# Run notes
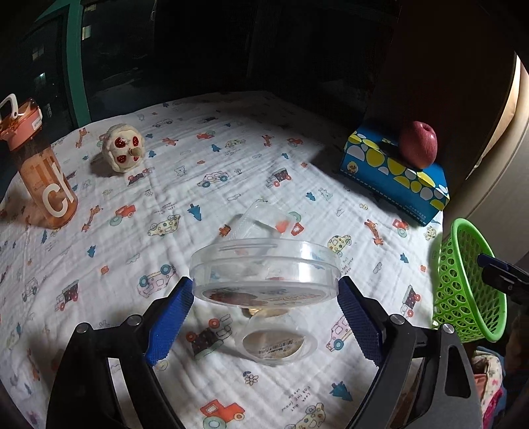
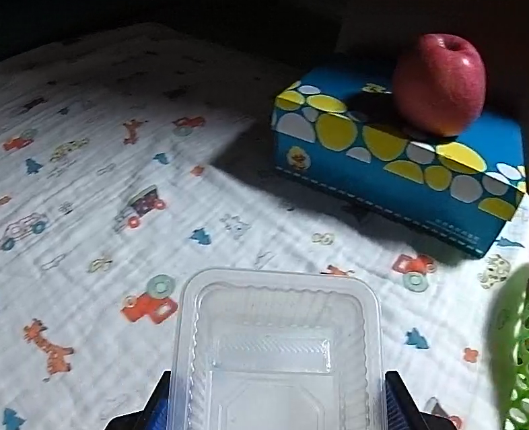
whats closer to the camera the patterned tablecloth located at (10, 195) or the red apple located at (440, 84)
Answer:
The red apple
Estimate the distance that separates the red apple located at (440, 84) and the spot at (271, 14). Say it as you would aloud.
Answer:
Forty-three centimetres
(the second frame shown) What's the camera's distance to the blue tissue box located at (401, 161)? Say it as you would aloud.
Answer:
Thirty-two centimetres
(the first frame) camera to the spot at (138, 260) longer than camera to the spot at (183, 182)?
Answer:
Nope
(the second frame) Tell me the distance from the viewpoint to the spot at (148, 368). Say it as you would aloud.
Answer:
Twenty-four centimetres
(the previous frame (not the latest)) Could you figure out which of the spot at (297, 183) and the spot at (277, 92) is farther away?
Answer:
The spot at (277, 92)
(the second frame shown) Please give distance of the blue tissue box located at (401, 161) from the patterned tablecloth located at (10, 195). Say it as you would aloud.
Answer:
Thirty-five centimetres
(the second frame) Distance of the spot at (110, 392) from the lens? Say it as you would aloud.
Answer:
Twenty-two centimetres
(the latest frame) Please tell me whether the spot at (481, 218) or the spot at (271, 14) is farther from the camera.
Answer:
The spot at (271, 14)
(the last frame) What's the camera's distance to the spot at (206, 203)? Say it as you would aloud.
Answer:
Thirty-six centimetres
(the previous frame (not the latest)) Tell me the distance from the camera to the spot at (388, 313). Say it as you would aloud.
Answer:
Twenty centimetres
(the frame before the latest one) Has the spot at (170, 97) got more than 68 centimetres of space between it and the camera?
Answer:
Nope
